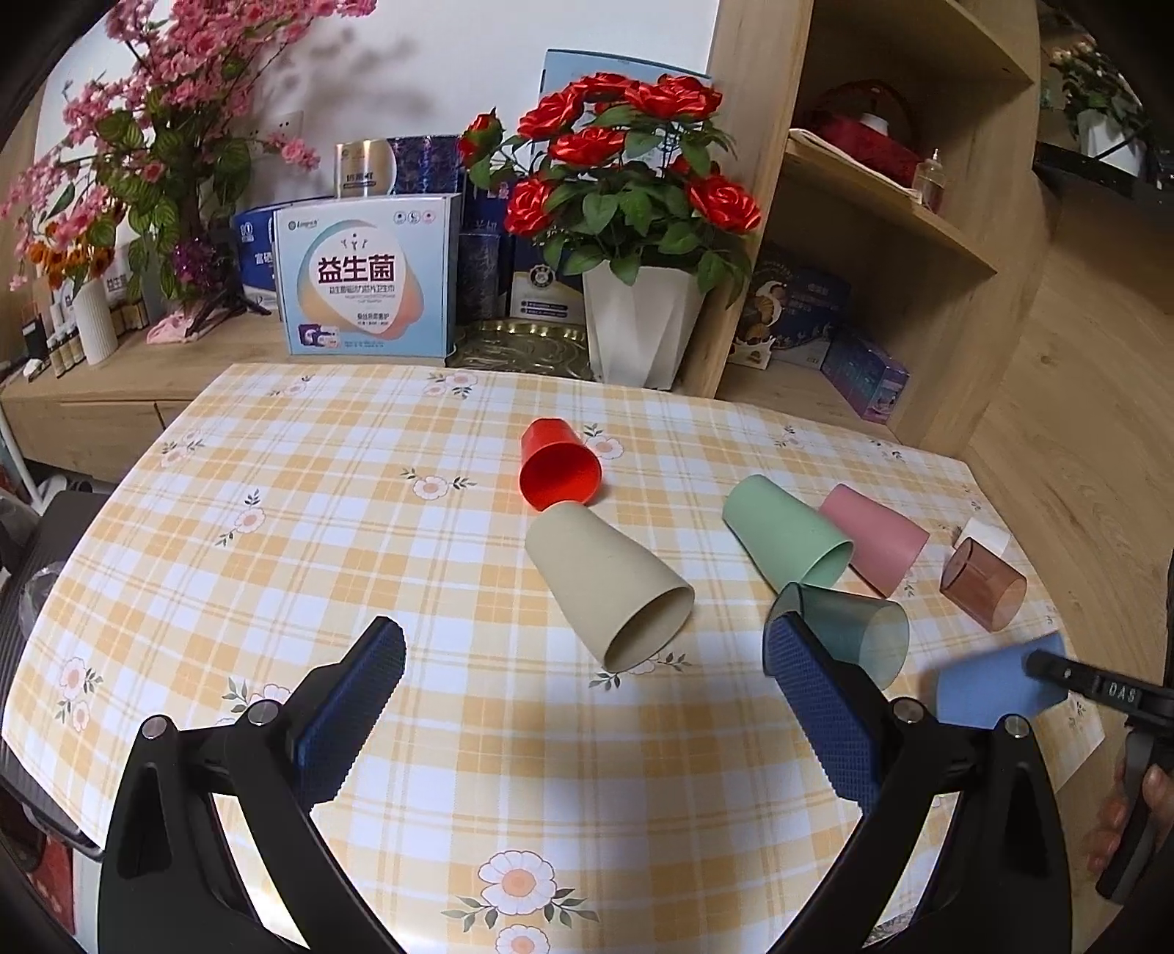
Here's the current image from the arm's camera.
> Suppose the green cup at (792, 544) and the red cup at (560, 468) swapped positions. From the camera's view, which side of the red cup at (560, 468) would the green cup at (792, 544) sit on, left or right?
Left.
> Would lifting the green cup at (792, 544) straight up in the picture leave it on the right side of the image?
Yes.
